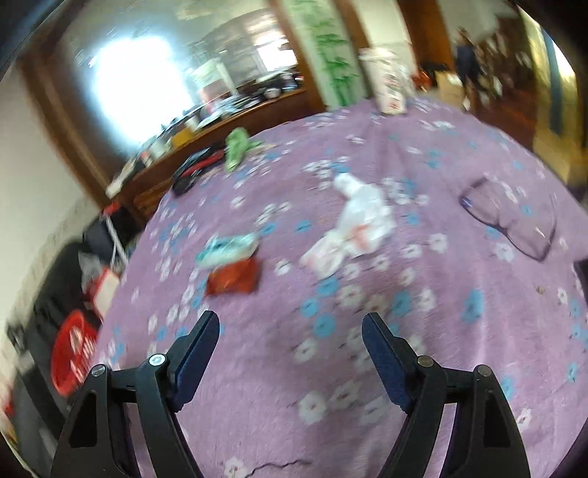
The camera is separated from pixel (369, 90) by 76.0 centimetres.
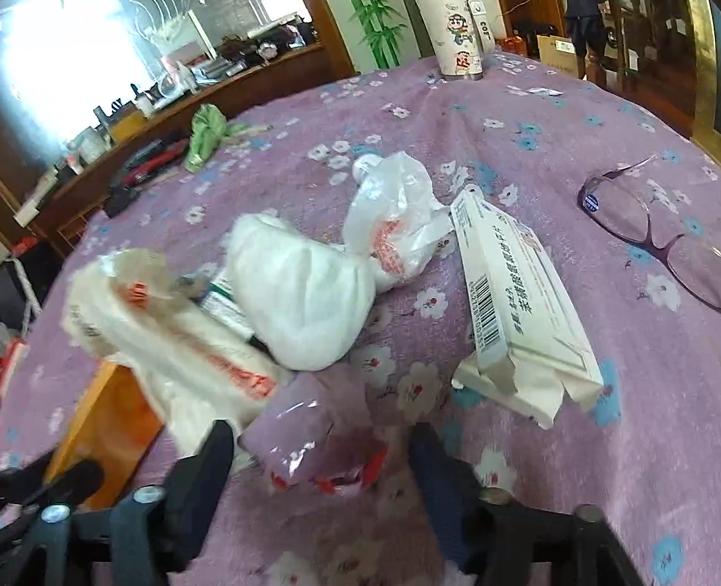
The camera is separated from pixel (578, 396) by 11.2 centimetres.
